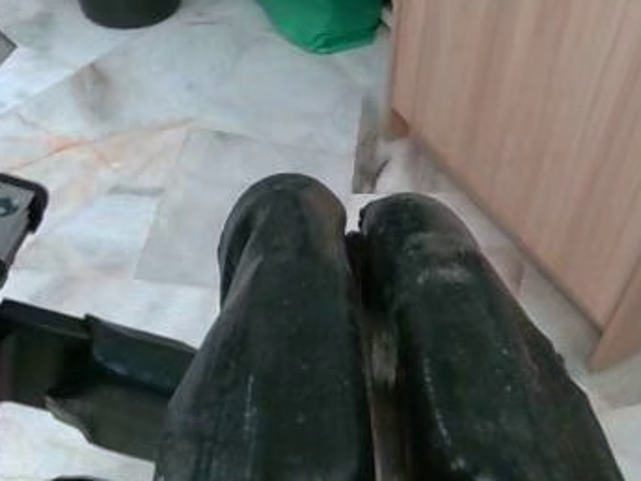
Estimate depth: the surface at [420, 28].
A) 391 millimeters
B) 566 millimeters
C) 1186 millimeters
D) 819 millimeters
C
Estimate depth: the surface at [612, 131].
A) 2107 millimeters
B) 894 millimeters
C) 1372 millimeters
B
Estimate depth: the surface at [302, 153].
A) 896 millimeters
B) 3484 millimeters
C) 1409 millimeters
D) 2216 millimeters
C
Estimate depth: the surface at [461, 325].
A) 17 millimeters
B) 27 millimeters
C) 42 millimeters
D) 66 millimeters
D
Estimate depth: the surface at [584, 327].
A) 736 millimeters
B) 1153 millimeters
B
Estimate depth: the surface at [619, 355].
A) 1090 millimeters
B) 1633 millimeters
A
